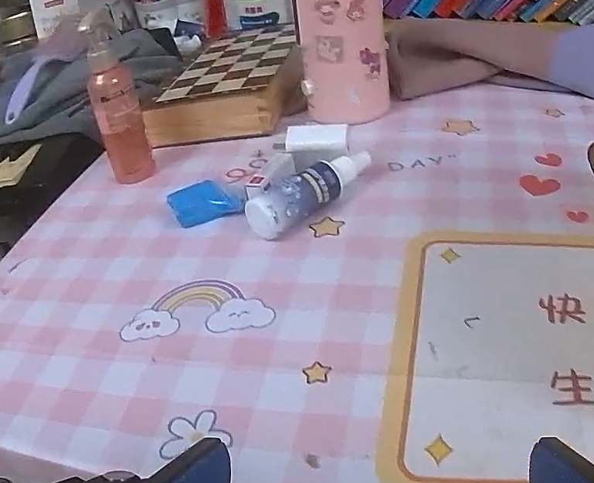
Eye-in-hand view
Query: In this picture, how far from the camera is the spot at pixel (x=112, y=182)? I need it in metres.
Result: 0.567 metres
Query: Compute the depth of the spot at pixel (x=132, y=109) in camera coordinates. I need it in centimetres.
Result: 52.6 centimetres
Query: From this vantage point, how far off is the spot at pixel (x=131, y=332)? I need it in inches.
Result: 14.9 inches
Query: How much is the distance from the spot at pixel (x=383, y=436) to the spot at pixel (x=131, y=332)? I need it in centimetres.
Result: 18.8 centimetres
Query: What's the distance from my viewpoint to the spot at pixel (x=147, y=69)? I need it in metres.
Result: 0.694 metres
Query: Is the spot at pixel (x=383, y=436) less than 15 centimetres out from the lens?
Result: nope
